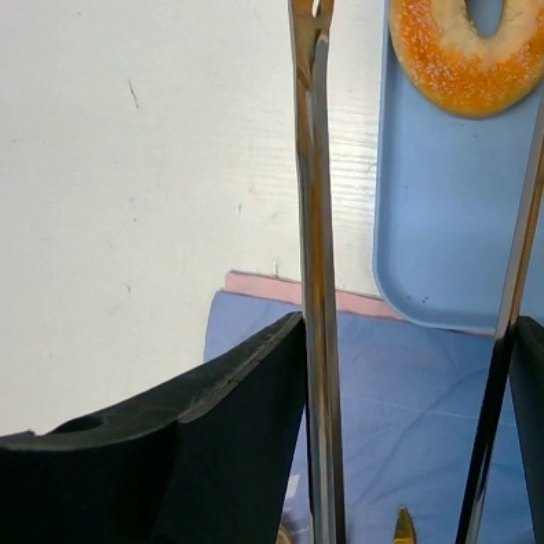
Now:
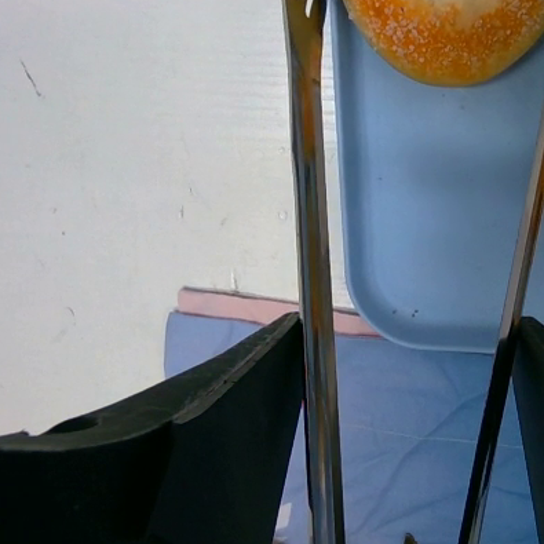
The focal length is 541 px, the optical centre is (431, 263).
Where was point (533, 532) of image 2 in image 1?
[515, 504]
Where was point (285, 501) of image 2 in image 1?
[295, 472]
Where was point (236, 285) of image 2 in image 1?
[277, 271]
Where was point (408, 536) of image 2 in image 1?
[402, 509]
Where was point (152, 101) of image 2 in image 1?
[229, 116]
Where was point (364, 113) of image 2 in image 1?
[399, 135]
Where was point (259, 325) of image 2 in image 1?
[293, 306]
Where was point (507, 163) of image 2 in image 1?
[507, 179]
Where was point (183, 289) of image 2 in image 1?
[231, 272]
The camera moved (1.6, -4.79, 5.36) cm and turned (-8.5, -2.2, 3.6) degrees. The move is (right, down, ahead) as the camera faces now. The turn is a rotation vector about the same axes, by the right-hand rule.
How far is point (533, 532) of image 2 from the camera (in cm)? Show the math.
In image 1: (515, 504)
Lens distortion: small
With the camera's turn undone = (515, 504) rotated by (8.5, 2.2, -3.6) degrees = (543, 408)
Disparity in y = 408 - 532 = -124 px
Pixels from centre = 408 - 263 = 145 px
Depth = (focal length × move down - pixels from centre × move ahead) / disparity = (541 × (-4.79) - 145 × 5.36) / (-124) = (-2591.39 - 777.2) / (-124) = -3368.59 / (-124) = 27.2 cm
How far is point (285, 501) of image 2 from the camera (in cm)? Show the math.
In image 1: (295, 472)
Lens distortion: small
With the camera's turn undone = (295, 472) rotated by (8.5, 2.2, -3.6) degrees = (333, 390)
Disparity in y = 390 - 501 = -111 px
Pixels from centre = 390 - 263 = 127 px
Depth = (focal length × move down - pixels from centre × move ahead) / disparity = (541 × (-4.79) - 127 × 5.36) / (-111) = (-2591.39 - 680.72) / (-111) = -3272.11 / (-111) = 29.5 cm
